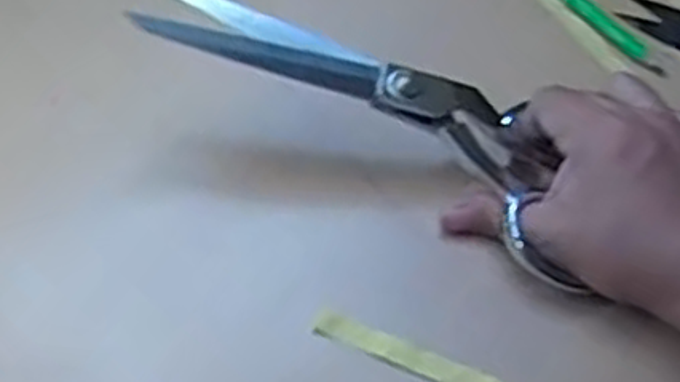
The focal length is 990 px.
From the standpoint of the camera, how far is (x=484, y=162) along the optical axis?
0.443 meters

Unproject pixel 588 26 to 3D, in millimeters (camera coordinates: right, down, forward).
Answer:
(125, -84, 520)

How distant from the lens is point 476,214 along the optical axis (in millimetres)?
446

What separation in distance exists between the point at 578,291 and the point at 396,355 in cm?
7.9

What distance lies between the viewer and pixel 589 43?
1.709 feet

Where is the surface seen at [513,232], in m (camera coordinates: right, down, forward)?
(0.073, 0.017, 0.438)

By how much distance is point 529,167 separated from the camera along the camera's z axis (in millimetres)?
460

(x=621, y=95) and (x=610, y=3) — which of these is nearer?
(x=621, y=95)

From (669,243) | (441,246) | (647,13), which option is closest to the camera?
(669,243)

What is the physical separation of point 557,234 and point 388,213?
0.244 feet

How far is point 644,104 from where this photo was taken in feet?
1.441

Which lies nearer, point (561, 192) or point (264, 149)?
point (561, 192)

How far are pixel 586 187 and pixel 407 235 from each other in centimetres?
8.1

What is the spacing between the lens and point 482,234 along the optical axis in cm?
44.6

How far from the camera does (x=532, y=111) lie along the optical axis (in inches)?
17.36

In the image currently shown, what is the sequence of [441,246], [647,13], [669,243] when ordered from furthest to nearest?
[647,13]
[441,246]
[669,243]

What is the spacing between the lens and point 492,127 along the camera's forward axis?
1.482ft

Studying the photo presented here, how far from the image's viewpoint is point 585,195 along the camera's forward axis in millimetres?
415

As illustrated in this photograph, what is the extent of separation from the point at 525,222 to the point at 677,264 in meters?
0.060

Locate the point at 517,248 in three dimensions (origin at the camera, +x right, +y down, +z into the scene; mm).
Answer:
(74, 24, 436)

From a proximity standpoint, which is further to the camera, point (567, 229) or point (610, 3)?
point (610, 3)

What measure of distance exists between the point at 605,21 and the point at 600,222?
144 mm

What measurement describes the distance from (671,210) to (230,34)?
0.192 m
